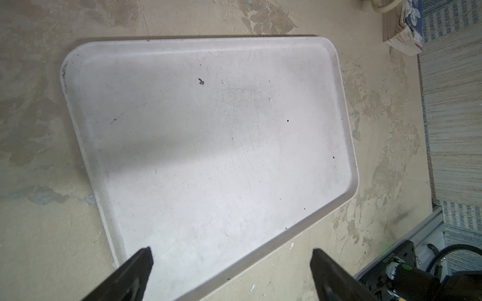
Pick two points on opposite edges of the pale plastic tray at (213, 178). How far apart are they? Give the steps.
Real size ≈ 27.3 cm
Edges: (194, 39), (234, 276)
Apparent size = √((234 − 194)² + (276 − 39)²) = 240 px
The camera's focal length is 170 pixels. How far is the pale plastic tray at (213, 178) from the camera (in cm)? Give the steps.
Distance from the camera = focal length × real size ÷ apparent size = 170 × 27.3 ÷ 240 = 19.3 cm
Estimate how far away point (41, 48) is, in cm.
15.1
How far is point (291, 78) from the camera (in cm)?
26.6
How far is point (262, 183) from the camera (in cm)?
23.9
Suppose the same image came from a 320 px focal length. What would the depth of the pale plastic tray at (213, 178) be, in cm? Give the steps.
Distance from the camera = focal length × real size ÷ apparent size = 320 × 27.3 ÷ 240 = 36.4 cm
